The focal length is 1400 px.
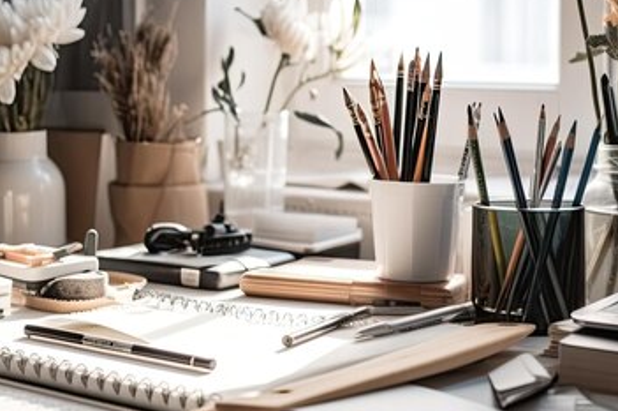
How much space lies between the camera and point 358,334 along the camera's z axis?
1.38 meters

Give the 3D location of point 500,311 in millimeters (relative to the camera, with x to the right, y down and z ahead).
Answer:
(198, 109, 1459)

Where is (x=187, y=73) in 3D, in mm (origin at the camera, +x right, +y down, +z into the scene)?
(-185, -201, 2127)

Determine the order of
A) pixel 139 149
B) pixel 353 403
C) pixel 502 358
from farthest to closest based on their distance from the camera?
pixel 139 149 → pixel 502 358 → pixel 353 403

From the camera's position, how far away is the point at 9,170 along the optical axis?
1944 mm

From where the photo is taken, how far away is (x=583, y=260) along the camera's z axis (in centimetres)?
145

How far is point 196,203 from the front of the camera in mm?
1997

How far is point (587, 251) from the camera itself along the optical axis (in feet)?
4.88

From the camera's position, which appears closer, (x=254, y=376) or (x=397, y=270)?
(x=254, y=376)

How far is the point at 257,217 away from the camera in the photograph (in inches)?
73.8

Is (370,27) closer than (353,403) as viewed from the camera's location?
No

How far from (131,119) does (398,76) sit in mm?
567

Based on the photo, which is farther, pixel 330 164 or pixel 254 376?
pixel 330 164

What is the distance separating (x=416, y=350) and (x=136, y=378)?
0.25m

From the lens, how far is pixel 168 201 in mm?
1972

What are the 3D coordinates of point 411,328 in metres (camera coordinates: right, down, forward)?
(0.10, 0.12, 1.40)

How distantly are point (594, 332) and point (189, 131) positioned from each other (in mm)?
997

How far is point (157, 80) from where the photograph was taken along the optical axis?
200 cm

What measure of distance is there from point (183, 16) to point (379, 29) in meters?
0.31

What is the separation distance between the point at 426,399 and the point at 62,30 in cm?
94

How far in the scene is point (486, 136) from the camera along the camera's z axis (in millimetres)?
2063

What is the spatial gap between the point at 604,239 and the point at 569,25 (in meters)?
0.58

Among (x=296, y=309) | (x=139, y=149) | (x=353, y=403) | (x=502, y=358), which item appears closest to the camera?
(x=353, y=403)
